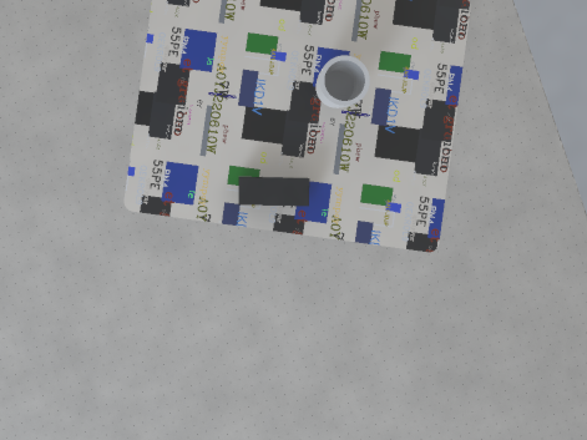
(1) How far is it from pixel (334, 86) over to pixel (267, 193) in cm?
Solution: approx. 14.5 cm
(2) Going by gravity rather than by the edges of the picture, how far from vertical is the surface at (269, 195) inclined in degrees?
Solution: approx. 90 degrees
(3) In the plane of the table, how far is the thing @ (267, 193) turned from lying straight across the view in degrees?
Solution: approx. 1 degree
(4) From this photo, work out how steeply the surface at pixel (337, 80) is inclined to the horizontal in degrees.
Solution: approx. 0 degrees
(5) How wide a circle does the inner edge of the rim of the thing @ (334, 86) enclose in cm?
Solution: approx. 4.3 cm
